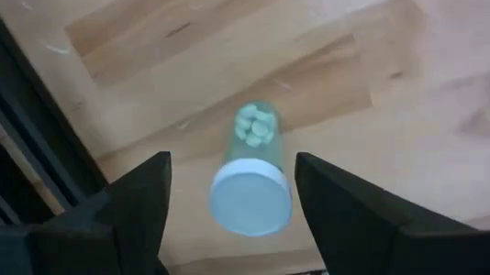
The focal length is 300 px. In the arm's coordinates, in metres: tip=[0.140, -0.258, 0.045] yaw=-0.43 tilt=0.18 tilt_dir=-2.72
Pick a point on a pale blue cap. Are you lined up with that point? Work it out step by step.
Pale blue cap: at (250, 197)
Where the gripper would land: (234, 163)
Gap right in the image ≈ 0.006 m
Gap up in the image ≈ -0.003 m
Image right, in the arm's axes = (cos(yaw), sin(yaw)) = (cos(-0.43), sin(-0.43)) = (0.909, -0.417)
Image up, in the arm's axes = (-sin(yaw), cos(yaw)) = (0.417, 0.909)
Move = gap right · image right + gap up · image up = 0.006 · (0.909, -0.417) + (-0.003) · (0.417, 0.909) = (0.004, -0.005) m
Goal = tip + move = (0.140, -0.258) + (0.004, -0.005) = (0.144, -0.263) m
Distance to move = √(0.004² + (-0.005)²) = 0.006 m
Lined up (within 0.02 m)? 0.006 < 0.02, so yes
